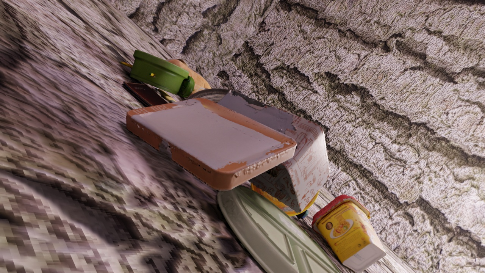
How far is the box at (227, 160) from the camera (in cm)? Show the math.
Edges: (128, 112), (319, 189)
Real span ~ 28.1 cm
Apparent span = sqrt((319 - 128)**2 + (189 - 112)**2) = 206 px
Focal length ~ 350 px
Distance = focal length * real span / apparent span = 350 * 28.1 / 206 = 47.7 cm
